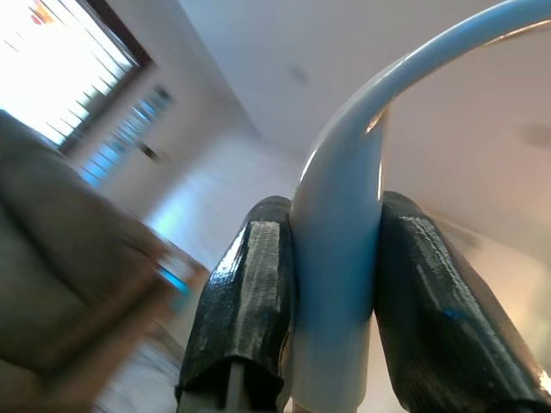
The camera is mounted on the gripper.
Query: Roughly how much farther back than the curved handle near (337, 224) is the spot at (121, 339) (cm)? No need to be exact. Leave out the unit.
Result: 80
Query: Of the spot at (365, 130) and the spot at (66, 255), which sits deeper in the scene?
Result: spot at (66, 255)
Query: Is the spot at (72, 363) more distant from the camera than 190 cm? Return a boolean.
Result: false
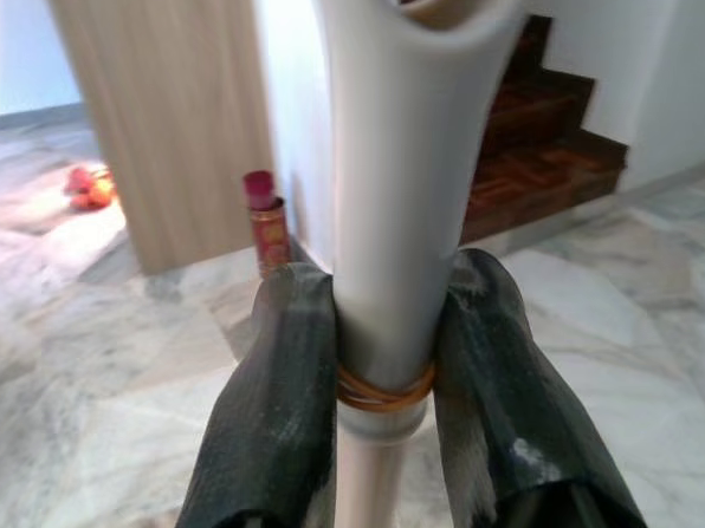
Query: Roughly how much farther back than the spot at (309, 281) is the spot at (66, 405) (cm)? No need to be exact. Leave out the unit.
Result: 93
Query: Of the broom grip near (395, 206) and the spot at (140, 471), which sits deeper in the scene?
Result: spot at (140, 471)
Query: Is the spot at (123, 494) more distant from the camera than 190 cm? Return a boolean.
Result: false
